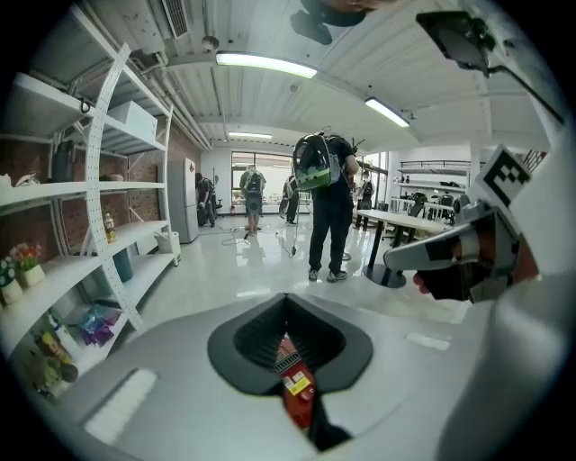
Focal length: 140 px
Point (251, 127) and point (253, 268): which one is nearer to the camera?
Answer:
Point (253, 268).
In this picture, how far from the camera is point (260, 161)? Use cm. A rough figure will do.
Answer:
471cm.
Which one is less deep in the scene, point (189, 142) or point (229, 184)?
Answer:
Point (189, 142).
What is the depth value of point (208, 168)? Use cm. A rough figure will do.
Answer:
426cm.
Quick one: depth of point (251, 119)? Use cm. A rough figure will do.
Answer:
282cm.
